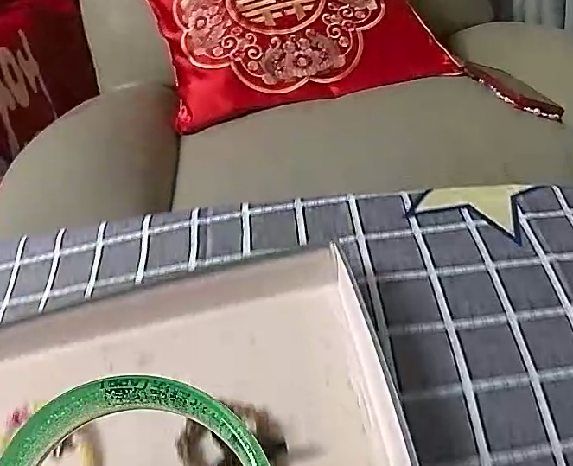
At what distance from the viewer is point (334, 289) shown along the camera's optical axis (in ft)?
1.078

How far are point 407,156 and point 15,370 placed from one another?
0.449 metres

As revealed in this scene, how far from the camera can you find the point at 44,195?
1.892ft

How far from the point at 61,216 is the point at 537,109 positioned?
572 mm

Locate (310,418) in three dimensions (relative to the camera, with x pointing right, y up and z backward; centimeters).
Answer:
(1.3, -9.5, -26.2)

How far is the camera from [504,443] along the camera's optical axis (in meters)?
0.235

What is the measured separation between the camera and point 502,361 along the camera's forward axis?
27.3 cm

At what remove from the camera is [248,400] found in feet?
0.902

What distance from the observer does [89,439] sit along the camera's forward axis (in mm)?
263

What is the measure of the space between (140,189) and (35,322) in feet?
1.039

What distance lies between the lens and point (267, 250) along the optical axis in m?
0.371

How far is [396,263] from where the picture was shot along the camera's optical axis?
1.116ft

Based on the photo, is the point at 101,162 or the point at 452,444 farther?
the point at 101,162

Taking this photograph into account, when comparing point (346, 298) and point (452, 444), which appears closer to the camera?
point (452, 444)

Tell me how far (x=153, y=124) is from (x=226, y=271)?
520 millimetres

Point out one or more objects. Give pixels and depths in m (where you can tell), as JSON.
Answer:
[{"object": "translucent green bangle", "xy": [69, 420]}, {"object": "tray", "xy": [356, 320], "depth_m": 0.289}]

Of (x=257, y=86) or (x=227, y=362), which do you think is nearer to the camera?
(x=227, y=362)

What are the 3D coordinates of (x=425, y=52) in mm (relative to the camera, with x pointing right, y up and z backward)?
(204, 276, -744)
